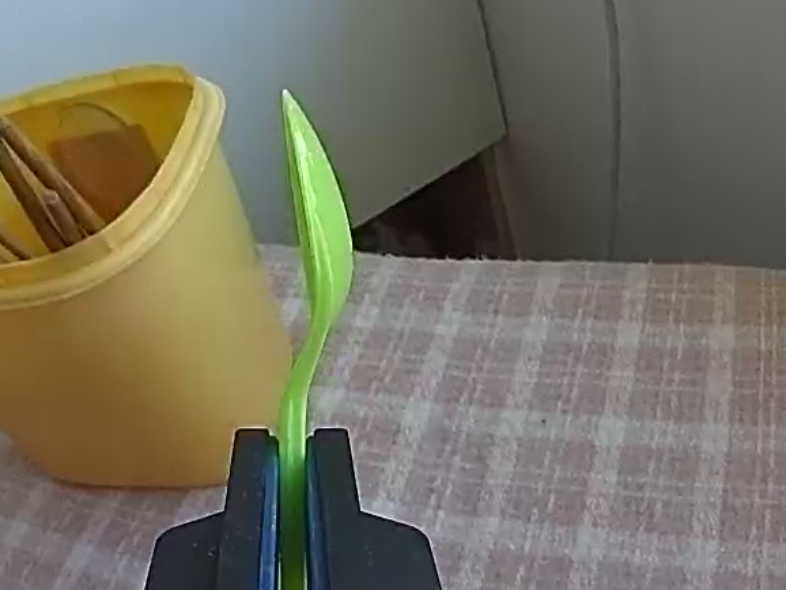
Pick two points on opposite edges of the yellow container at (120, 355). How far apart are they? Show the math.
Actual size ≈ 17.0 cm
Edges: (11, 98), (113, 484)
Size in the image = √((113 − 11)² + (484 − 98)²) = 399 px
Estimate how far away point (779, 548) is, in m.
0.235
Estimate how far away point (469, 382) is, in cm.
33.7
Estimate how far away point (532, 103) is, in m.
0.610
